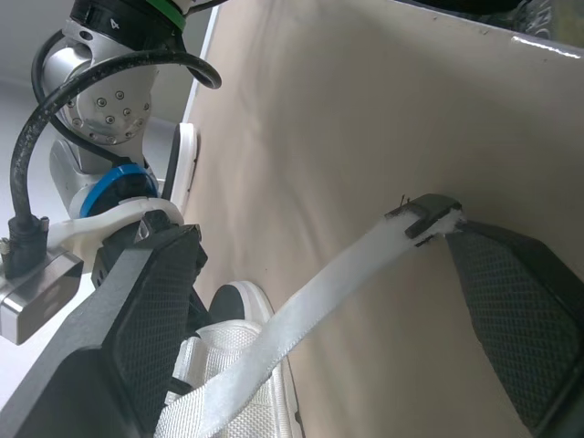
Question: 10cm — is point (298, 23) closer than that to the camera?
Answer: no

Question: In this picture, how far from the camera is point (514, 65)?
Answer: ~9.0cm

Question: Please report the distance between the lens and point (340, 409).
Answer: ~13.2cm

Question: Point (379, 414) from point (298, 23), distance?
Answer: ~23.3cm

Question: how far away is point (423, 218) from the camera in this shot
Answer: ~9.1cm

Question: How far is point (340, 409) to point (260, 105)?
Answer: ~22.5cm

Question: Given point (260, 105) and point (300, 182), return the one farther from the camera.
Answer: point (260, 105)

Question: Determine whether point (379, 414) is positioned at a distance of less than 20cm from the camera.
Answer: yes

